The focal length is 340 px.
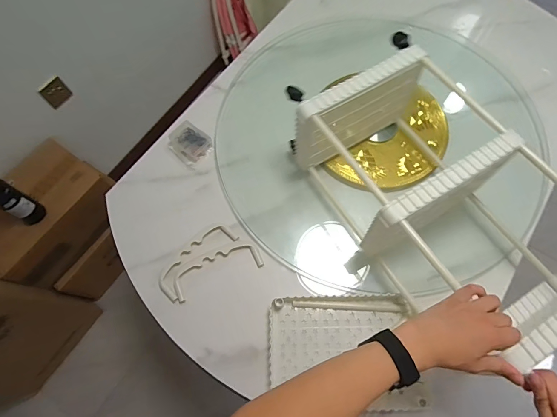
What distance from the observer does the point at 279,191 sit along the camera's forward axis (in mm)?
791

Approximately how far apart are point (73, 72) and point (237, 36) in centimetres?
78.8

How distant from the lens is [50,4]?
1428 mm

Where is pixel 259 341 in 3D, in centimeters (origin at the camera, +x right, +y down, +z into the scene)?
(-3.8, 26.7, 67.2)

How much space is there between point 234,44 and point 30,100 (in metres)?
0.953

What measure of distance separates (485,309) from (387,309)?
25.7 cm

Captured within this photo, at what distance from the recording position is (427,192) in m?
0.513

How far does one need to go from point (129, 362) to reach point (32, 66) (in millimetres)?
1321

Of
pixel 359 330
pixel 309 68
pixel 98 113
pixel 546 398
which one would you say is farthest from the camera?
pixel 98 113

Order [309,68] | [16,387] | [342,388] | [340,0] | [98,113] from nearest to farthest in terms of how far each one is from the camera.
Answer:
[342,388]
[309,68]
[340,0]
[16,387]
[98,113]

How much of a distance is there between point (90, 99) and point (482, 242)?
5.682ft

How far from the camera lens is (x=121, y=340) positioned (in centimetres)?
142.1

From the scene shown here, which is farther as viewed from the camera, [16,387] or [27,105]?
[27,105]

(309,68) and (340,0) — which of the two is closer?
(309,68)

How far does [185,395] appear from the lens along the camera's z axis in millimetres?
1332

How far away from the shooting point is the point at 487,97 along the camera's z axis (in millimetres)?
905

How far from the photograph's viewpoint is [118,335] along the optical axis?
1.425 metres

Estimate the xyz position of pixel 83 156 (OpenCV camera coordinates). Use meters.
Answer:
(-0.951, -0.254, 1.633)

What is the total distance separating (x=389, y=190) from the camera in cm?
75.5

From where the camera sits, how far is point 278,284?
0.705 meters

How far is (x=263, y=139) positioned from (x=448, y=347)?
616 mm

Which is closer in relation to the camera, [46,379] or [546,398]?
[546,398]

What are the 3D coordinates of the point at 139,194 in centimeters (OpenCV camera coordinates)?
(-32.5, -3.2, 78.3)
